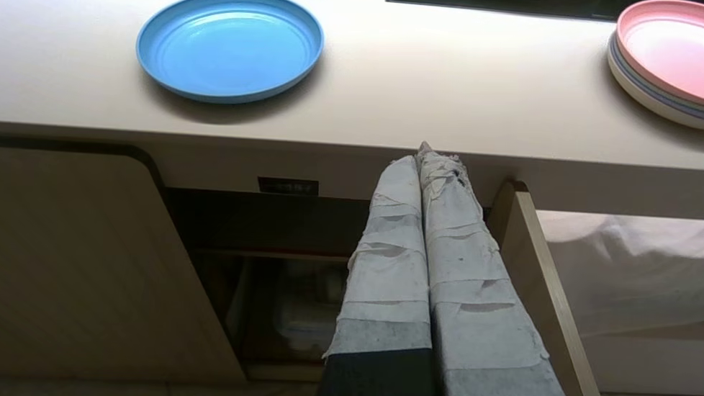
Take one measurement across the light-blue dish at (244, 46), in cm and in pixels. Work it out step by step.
Physical span ≈ 19.8 cm
Edge pixels: (137, 46), (322, 46)
Span in the image = 322 − 137 = 185 px
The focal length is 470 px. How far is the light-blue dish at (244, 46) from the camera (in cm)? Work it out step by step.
Distance from the camera = focal length × physical span / span in the image = 470 × 19.8 / 185 = 50.3 cm
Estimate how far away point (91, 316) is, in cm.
80.8
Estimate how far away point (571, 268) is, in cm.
83.8
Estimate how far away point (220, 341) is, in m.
0.896
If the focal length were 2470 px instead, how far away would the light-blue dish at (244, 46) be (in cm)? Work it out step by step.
Distance from the camera = focal length × physical span / span in the image = 2470 × 19.8 / 185 = 264.4 cm
